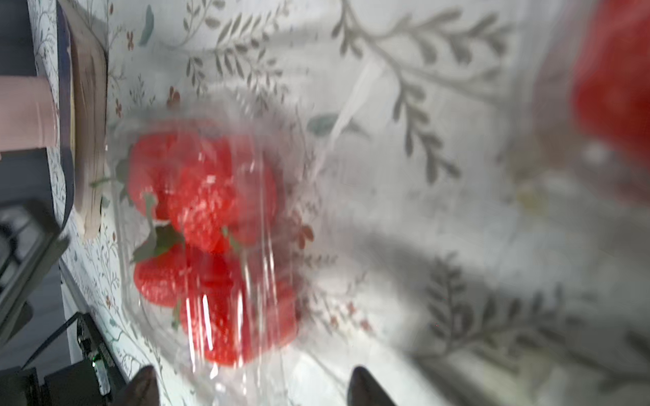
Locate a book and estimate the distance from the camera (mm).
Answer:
(86, 118), 245 mm

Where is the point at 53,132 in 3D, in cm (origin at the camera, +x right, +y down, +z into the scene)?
(-36.0, -8.7, 39.2)

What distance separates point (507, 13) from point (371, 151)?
1.63 inches

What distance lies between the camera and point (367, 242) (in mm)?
110

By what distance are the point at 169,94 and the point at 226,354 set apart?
5.18 inches

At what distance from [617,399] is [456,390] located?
0.103 feet

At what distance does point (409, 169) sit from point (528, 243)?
0.098 feet

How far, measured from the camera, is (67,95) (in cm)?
28.1

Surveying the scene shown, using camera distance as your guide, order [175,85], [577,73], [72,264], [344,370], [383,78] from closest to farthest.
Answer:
1. [577,73]
2. [383,78]
3. [344,370]
4. [175,85]
5. [72,264]

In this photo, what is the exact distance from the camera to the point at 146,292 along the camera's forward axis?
0.438 feet

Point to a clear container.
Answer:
[236, 387]

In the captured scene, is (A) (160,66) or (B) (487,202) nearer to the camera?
(B) (487,202)

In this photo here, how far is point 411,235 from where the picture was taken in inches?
3.96

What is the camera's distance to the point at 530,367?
8.8cm

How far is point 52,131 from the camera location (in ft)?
1.280

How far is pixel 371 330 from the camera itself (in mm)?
115

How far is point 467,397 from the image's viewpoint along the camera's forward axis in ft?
0.325

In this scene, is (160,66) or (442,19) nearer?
(442,19)

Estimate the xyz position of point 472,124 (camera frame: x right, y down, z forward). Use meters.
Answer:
(0.033, -0.017, 0.086)
